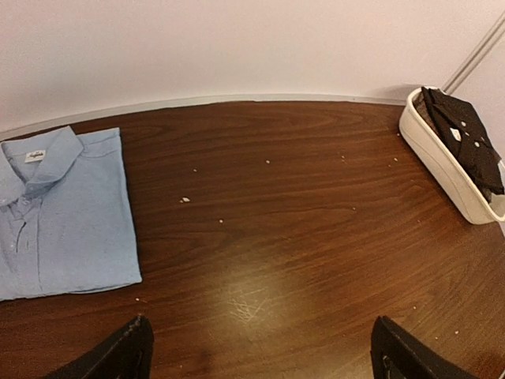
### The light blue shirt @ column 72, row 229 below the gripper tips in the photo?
no

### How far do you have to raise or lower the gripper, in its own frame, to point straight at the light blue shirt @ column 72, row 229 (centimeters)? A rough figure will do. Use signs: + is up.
-5

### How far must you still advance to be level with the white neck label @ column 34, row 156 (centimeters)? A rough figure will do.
21

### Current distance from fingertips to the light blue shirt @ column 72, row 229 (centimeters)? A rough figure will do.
28

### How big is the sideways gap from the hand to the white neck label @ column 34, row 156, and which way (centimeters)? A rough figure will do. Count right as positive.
-32

